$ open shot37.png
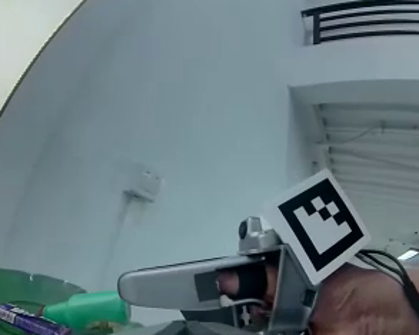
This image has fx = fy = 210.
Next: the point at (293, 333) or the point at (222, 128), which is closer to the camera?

The point at (293, 333)

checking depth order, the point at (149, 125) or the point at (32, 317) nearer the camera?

The point at (32, 317)

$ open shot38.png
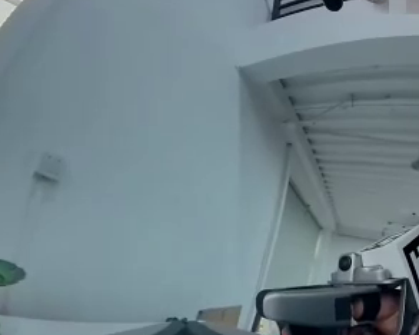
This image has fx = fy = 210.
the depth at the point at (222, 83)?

Roughly 141.2 cm

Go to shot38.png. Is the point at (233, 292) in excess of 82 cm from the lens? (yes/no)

Yes

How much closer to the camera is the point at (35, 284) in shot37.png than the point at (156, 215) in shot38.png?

78.6 cm

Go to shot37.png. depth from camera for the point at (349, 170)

Roughly 262.4 cm

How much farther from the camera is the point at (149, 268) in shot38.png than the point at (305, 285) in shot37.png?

78.8 cm

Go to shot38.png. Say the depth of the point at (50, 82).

Roughly 64.0 cm

